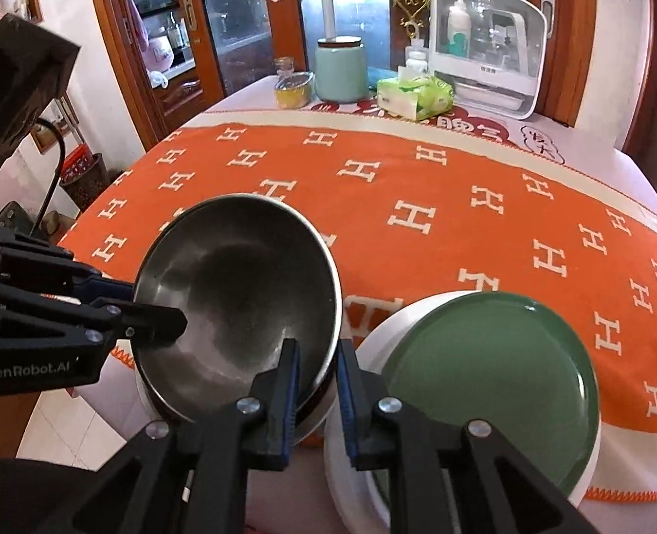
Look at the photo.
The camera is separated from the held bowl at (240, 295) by 6 inches.
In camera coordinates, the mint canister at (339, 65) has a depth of 19 inches.
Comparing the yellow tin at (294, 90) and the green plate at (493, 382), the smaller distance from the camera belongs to the green plate.
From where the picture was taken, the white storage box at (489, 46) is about 17 inches away.
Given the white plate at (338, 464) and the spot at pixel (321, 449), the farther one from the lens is the spot at pixel (321, 449).
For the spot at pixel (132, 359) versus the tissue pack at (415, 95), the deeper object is the tissue pack at (415, 95).
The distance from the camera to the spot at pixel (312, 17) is 24 inches.
